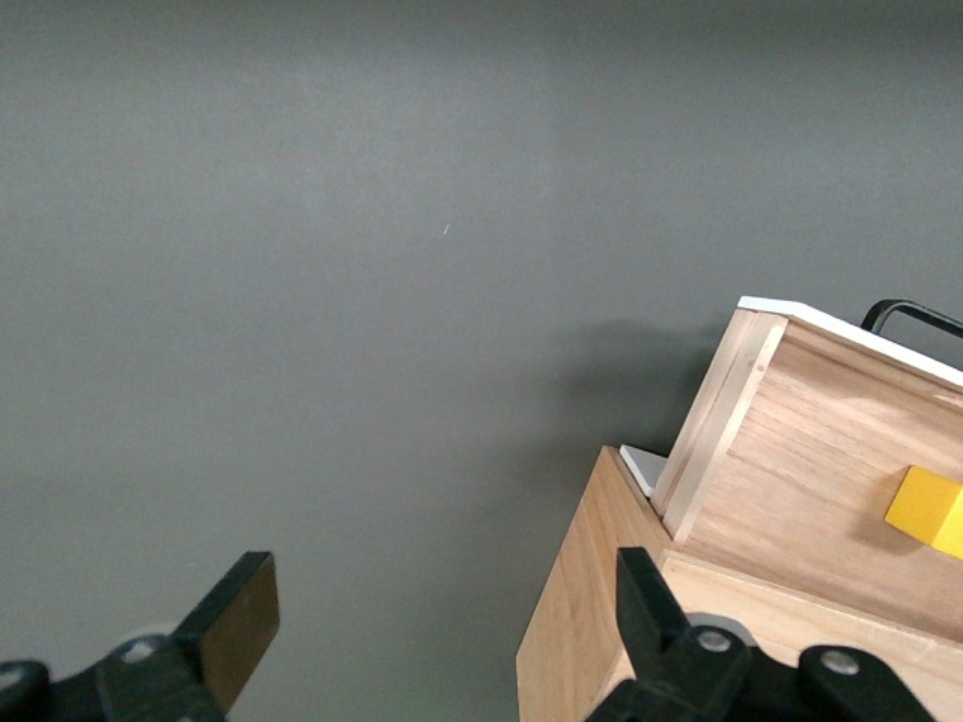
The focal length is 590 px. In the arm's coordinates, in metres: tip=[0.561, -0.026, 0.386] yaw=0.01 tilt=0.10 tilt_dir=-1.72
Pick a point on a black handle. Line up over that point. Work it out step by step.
Black handle: pixel (884, 309)
Going straight down, the gripper lands at: (482, 355)
Offset right in the image ≈ 0.284 m
Offset up in the image ≈ 0.052 m
Image right, in the arm's axes = (cos(yaw), sin(yaw)) = (cos(0.01), sin(0.01)) = (1.000, 0.010)
Image up, in the arm's axes = (-sin(yaw), cos(yaw)) = (-0.010, 1.000)
Move = offset right × image right + offset up × image up = 0.284 × (1.000, 0.010) + 0.052 × (-0.010, 1.000) = (0.283, 0.055) m
New position = tip + move = (0.561, -0.026) + (0.283, 0.055) = (0.844, 0.029) m
Distance to move = √(0.283² + 0.055²) = 0.288 m
Lined up before the move (within 0.02 m)? 0.288 ≥ 0.02, so no
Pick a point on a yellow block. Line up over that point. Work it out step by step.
Yellow block: pixel (927, 504)
Going straight down, the gripper lands at: (482, 355)
Offset right in the image ≈ 0.332 m
Offset up in the image ≈ -0.094 m
Image right, in the arm's axes = (cos(yaw), sin(yaw)) = (cos(0.01), sin(0.01)) = (1.000, 0.010)
Image up, in the arm's axes = (-sin(yaw), cos(yaw)) = (-0.010, 1.000)
Move = offset right × image right + offset up × image up = 0.332 × (1.000, 0.010) + (-0.094) × (-0.010, 1.000) = (0.333, -0.091) m
New position = tip + move = (0.561, -0.026) + (0.333, -0.091) = (0.894, -0.117) m
Distance to move = √(0.333² + (-0.091)²) = 0.345 m
Lined up before the move (within 0.02 m)? 0.345 ≥ 0.02, so no
